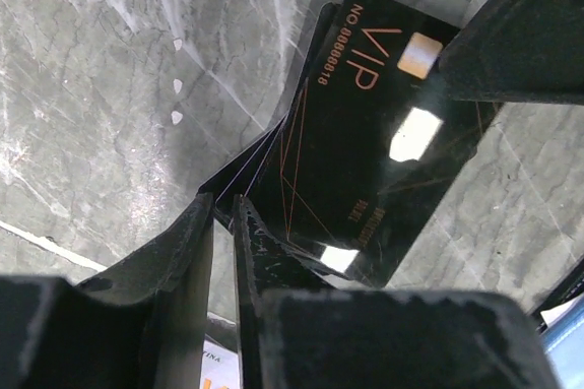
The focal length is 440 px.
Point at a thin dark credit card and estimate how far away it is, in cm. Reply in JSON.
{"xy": [373, 150], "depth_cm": 13.9}
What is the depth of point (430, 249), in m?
0.169
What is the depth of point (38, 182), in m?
0.157
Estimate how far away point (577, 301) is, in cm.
17.1
